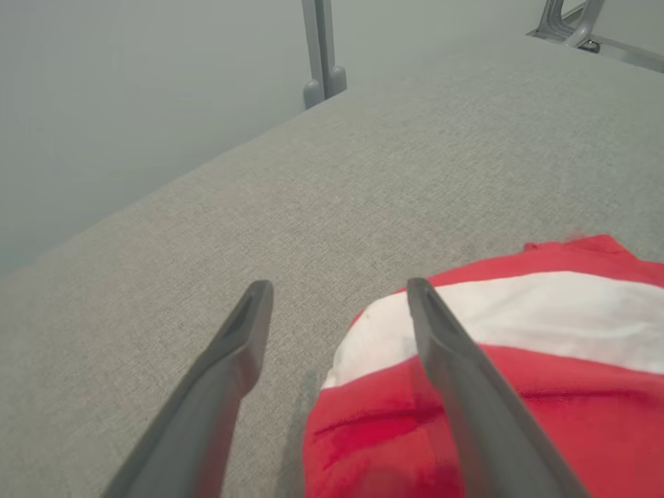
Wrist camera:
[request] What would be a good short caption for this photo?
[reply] Gripper above red and white fabric
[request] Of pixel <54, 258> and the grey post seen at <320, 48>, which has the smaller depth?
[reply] pixel <54, 258>
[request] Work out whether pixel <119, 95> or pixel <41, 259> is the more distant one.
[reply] pixel <119, 95>
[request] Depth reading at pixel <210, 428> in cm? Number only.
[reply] 6.1
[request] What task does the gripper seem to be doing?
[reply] Reaching to grasp or fold a cloth
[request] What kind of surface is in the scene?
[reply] It is a plain, flat grey surface with a fine speckled texture.
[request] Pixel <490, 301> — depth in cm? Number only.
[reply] 13.4
